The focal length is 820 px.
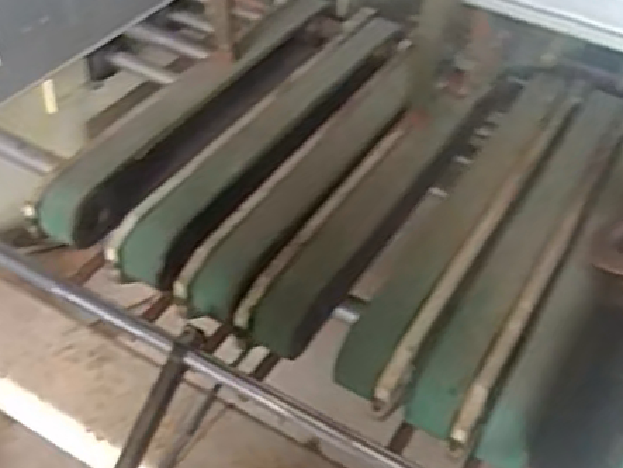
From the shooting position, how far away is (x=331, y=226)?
0.82m

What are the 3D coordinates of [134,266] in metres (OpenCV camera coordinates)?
(-0.175, 0.032, 0.800)

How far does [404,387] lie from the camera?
741 mm

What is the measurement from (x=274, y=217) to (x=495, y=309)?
234 mm

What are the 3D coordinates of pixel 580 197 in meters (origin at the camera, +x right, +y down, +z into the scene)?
(0.293, -0.040, 0.906)

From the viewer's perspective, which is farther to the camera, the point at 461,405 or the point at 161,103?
the point at 161,103

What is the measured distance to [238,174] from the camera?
2.856 ft

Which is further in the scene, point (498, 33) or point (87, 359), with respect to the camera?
point (87, 359)

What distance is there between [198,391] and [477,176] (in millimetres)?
601

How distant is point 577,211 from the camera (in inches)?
34.83

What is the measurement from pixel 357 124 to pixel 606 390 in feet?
1.41

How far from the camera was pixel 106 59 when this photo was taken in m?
1.62

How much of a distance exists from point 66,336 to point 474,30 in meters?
0.81

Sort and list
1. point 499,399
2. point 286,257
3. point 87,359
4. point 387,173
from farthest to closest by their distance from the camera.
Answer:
1. point 87,359
2. point 387,173
3. point 286,257
4. point 499,399

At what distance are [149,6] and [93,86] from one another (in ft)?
1.98

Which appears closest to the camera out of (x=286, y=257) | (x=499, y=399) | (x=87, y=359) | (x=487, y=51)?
(x=499, y=399)

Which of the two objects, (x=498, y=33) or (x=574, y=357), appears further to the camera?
(x=498, y=33)

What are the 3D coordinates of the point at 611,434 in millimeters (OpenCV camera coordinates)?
(232, 156, 638)

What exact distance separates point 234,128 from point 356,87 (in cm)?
17.7

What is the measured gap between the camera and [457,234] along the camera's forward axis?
0.83 meters

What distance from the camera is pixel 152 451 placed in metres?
1.19

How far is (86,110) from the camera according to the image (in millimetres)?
1676

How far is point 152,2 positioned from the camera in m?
1.09
